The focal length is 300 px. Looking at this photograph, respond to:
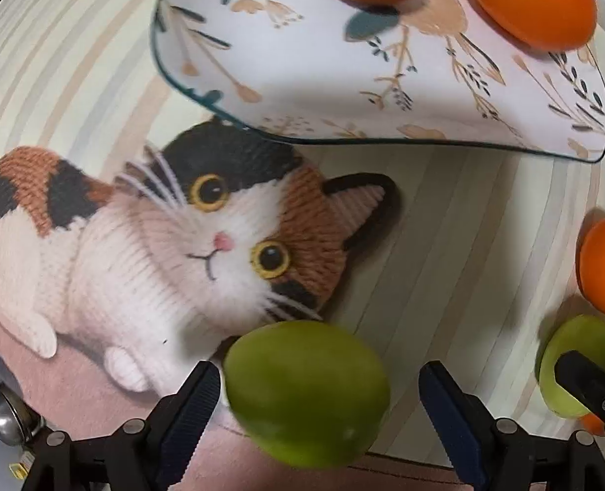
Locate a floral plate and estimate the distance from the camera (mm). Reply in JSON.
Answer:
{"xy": [306, 71], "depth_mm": 117}

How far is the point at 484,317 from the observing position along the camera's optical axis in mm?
131

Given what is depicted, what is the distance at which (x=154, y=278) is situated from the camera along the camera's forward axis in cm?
12.2

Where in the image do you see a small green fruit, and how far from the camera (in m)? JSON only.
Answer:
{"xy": [306, 393], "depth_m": 0.082}

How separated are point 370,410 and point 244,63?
14.5 centimetres

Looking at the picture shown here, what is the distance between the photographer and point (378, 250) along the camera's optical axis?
0.13m

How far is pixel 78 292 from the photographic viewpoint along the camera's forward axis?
4.69 inches

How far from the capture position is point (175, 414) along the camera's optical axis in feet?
0.24

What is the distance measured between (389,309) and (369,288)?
0.045ft

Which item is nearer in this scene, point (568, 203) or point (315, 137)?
point (315, 137)

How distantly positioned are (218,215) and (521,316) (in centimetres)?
16.5

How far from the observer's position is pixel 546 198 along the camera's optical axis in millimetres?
133

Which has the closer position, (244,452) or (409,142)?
(409,142)

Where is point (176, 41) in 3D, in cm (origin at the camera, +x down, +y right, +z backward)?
(-8.8, -5.3, -9.8)

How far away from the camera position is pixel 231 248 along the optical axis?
124mm

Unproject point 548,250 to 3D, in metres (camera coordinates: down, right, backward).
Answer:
(-0.002, 0.143, -0.133)

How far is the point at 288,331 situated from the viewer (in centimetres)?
9.7

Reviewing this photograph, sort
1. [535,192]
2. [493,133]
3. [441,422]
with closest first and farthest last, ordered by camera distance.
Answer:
[441,422] → [493,133] → [535,192]

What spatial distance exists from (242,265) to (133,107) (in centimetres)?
9.7
